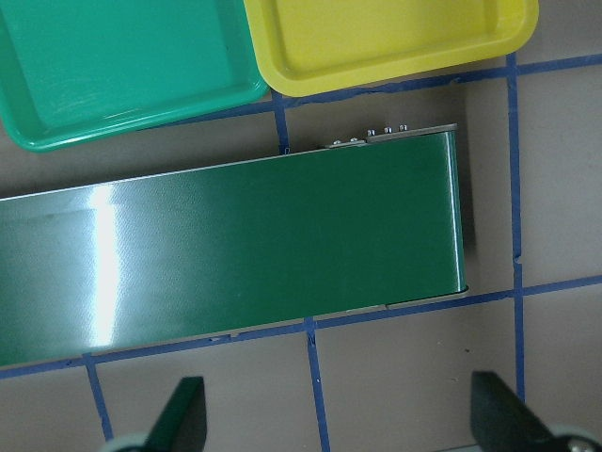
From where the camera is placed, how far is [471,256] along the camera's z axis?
1.560ft

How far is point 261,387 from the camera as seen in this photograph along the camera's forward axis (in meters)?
0.497

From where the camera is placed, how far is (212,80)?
417 millimetres

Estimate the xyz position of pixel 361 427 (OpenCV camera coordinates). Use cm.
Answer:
(6.9, 23.9, 51.7)

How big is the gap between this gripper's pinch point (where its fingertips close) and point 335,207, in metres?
0.236

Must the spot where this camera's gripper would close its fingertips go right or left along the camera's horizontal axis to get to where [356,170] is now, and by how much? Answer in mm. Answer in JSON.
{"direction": "right", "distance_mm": 35}

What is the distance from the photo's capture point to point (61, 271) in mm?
384

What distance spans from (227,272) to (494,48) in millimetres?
317

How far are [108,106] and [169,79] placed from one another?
2.53 inches

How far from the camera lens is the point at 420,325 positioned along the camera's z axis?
49.1 cm

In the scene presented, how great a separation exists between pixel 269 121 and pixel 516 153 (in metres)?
0.257

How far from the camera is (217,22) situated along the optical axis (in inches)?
15.97

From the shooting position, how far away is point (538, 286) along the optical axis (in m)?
0.489

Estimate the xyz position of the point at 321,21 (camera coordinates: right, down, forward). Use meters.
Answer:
(0.017, -0.193, 0.411)

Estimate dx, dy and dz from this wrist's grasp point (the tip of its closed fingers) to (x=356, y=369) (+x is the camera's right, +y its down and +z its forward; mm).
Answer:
(49, 106, 339)

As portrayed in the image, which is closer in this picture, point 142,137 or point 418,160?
point 418,160

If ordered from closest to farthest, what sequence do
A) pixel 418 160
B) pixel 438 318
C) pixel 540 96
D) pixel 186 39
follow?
pixel 418 160, pixel 186 39, pixel 540 96, pixel 438 318

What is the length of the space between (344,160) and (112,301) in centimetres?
24.2

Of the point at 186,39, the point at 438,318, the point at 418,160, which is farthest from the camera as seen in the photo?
the point at 438,318

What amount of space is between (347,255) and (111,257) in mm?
208

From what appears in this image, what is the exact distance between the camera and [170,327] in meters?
0.400

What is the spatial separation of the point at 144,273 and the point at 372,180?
0.217 metres

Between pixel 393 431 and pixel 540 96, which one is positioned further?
pixel 393 431

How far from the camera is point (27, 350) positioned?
0.399 m

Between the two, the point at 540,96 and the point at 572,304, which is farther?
the point at 572,304

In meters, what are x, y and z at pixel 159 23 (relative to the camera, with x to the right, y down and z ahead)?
(-0.132, -0.187, 0.403)

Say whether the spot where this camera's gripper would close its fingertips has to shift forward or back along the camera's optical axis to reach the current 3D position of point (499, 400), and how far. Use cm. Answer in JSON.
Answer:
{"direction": "back", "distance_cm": 3.6}
